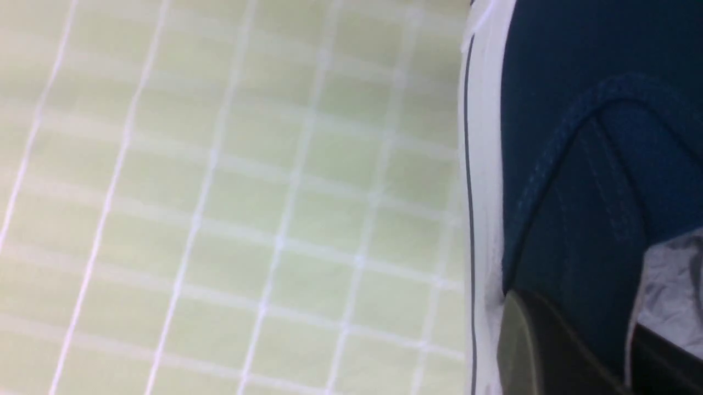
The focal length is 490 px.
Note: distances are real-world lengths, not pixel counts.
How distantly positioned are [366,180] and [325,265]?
57mm

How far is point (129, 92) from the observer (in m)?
0.29

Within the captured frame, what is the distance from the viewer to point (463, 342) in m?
0.30

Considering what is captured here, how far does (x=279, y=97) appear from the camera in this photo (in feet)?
0.99

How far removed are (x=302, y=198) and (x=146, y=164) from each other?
3.62 inches

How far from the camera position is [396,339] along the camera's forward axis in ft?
0.97

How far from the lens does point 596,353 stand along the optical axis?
0.09 meters

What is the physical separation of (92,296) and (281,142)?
137 millimetres

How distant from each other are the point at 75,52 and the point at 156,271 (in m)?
0.14

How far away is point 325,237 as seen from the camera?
297 millimetres

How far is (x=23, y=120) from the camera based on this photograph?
28.3 centimetres

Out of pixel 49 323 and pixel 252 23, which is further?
pixel 252 23

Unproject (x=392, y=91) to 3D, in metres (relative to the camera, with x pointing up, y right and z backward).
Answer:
(0.070, 0.024, -0.311)

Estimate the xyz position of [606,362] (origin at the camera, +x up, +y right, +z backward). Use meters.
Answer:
(-0.028, 0.045, -0.088)

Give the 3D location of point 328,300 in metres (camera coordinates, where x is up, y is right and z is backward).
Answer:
(-0.058, -0.015, -0.293)

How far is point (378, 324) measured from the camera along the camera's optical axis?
11.61 inches

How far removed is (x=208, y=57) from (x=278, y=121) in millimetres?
57

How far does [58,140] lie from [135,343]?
0.12m

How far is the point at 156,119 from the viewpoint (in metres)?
0.29
